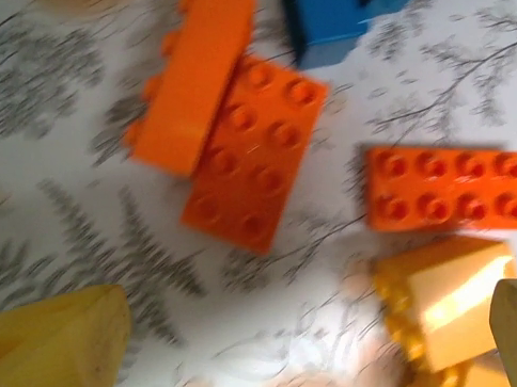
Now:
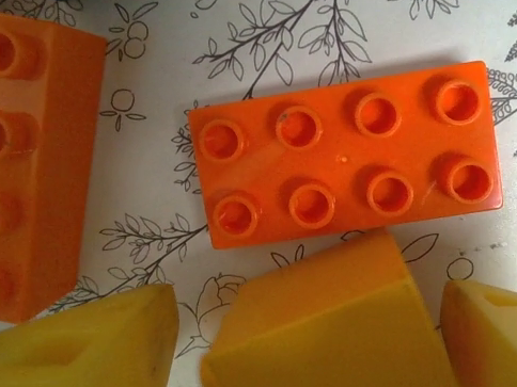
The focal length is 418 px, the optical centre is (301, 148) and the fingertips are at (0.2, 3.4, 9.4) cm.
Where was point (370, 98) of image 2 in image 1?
[473, 159]
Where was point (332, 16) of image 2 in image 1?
[444, 114]
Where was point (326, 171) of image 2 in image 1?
[445, 193]
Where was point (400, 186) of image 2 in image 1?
[481, 207]
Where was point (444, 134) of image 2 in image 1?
[504, 185]
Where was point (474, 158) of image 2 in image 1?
out of view
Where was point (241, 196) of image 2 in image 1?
[402, 200]
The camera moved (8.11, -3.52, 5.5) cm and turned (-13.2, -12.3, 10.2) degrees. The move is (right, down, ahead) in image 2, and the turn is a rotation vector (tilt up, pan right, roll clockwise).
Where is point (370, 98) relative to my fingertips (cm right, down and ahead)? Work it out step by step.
Same point in image 1: (473, 159)
Lens distortion: small
With the camera's turn undone = (473, 159) rotated by (13.2, 12.3, -10.2) degrees = (588, 12)
Shift in x = 588 - 370 = 218 px
Pixels from centre = 588 - 301 = 287 px
Depth = (focal length · move right - pixels from centre · move ahead) / shift = (418 · 8.11 - 287 · 5.5) / 218 = (3389.98 - 1578.5) / 218 = 1811.48 / 218 = 8.3 cm
Right of the camera = (x - centre x) · depth / focal length = (370 - 301) · 8.3 / 418 = 1.4 cm
Down from the camera = (y - centre y) · depth / focal length = (98 - 148) · 8.3 / 418 = -1.0 cm
From the fingertips = (right, down, depth) - fingertips = (1.4, -1.0, 8.3) - (0.2, 3.4, 9.4) = (1.2, -4.4, -1.1) cm
Would the fingertips close on that exact spot? no
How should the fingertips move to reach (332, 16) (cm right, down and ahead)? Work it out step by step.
Same point in image 1: (444, 114)
Lens distortion: small
With the camera's turn undone = (444, 114) rotated by (13.2, 12.3, -10.2) degrees = (547, -34)
Shift in x = 547 - 332 = 215 px
Pixels from centre = 547 - 301 = 246 px
Depth = (focal length · move right - pixels from centre · move ahead) / shift = (418 · 8.11 - 246 · 5.5) / 215 = (3389.98 - 1353) / 215 = 2036.98 / 215 = 9.5 cm
Right of the camera = (x - centre x) · depth / focal length = (332 - 301) · 9.5 / 418 = 0.7 cm
Down from the camera = (y - centre y) · depth / focal length = (16 - 148) · 9.5 / 418 = -3.0 cm
From the fingertips = (right, down, depth) - fingertips = (0.7, -3.0, 9.5) - (0.2, 3.4, 9.4) = (0.5, -6.4, 0.1) cm
Would the fingertips close on that exact spot? no
